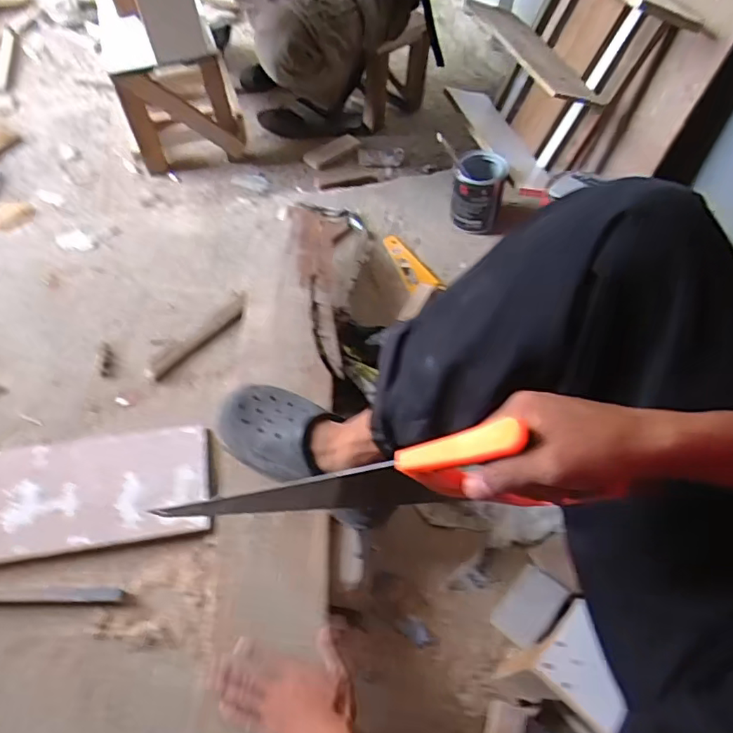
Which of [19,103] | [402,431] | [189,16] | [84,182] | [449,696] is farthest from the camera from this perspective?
[19,103]

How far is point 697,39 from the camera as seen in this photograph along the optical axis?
3.202 feet

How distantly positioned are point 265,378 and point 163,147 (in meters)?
0.799

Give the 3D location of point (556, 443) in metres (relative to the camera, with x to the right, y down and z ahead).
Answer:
(0.118, 0.048, 0.344)

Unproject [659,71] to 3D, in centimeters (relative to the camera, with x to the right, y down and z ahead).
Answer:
(53.6, -53.8, 103.5)

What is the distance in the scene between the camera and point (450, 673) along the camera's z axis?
0.699 m

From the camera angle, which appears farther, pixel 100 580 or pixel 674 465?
pixel 100 580

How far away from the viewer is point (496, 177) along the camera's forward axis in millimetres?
1131

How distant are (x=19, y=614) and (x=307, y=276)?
2.145 ft

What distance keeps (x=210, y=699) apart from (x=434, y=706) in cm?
27.6

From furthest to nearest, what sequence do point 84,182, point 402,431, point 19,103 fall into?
point 19,103
point 84,182
point 402,431

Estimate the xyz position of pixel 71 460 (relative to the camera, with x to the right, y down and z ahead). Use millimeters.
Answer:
(-446, 143, 830)

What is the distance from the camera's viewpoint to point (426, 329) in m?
0.585

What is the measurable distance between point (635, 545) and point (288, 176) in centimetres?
112.8

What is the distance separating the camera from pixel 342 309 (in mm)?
1031

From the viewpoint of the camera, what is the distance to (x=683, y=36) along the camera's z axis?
0.981m

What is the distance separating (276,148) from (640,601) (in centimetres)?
127.9

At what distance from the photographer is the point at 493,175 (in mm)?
1141

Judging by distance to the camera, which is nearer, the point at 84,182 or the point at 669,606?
the point at 669,606

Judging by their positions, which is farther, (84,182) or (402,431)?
(84,182)

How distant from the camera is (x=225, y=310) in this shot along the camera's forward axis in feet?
3.310

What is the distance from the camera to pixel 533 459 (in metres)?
0.347

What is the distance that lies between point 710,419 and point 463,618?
0.502 metres
